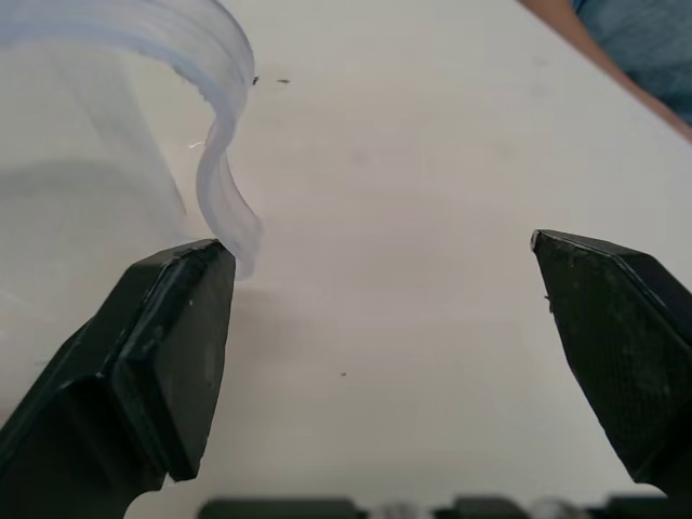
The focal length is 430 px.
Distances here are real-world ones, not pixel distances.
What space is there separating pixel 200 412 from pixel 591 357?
0.231ft

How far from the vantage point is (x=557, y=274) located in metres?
0.091

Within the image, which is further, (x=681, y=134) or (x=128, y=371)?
(x=681, y=134)

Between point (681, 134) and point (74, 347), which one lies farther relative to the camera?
point (681, 134)

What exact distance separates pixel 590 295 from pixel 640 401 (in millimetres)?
20

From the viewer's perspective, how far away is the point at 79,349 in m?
0.059

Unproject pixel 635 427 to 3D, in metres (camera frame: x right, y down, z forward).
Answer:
(0.046, 0.027, 0.066)

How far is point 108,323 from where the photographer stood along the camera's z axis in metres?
0.061

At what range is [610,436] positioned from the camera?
0.234 ft

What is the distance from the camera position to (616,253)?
73mm

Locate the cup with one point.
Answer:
(98,161)

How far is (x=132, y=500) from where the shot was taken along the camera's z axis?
0.207 feet

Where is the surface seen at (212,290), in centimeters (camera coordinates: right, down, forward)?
(-2.5, 0.7, 8.1)

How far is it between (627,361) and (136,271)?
0.267 feet

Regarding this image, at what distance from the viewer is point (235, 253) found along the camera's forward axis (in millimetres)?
117

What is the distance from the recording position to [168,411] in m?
0.061
